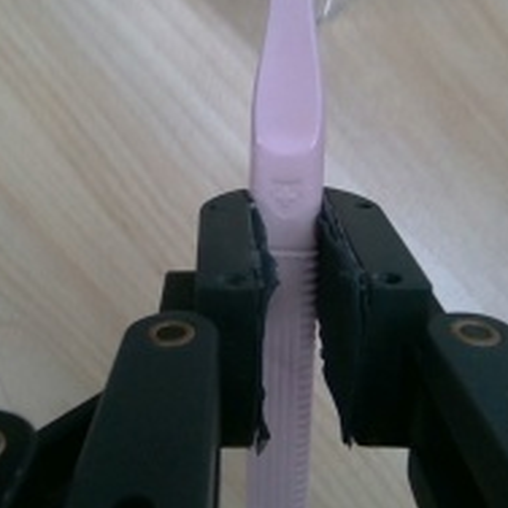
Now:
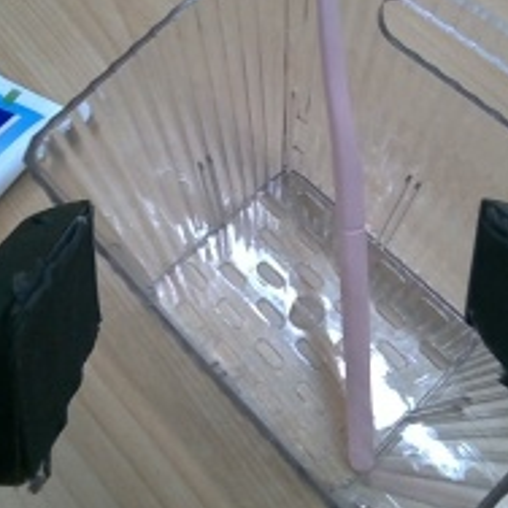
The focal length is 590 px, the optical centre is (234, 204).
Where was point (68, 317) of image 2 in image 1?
on the gripper
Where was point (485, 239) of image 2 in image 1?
on the gripper
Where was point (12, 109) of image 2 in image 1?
out of view
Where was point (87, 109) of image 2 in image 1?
out of view
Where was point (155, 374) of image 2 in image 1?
out of view
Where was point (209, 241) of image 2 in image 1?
out of view
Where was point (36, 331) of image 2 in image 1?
on the gripper
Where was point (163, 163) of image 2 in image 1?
out of view
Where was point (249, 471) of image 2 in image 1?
[248, 4]
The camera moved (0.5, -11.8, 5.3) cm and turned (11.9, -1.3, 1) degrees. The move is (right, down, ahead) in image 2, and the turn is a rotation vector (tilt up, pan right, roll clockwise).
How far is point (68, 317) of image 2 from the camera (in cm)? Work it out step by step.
Match in image 1: it moves with the camera, so can't triangulate
Depth by eye: about 8.5 cm
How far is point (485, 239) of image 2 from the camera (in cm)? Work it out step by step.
Match in image 1: it moves with the camera, so can't triangulate
Depth by eye: about 9.4 cm
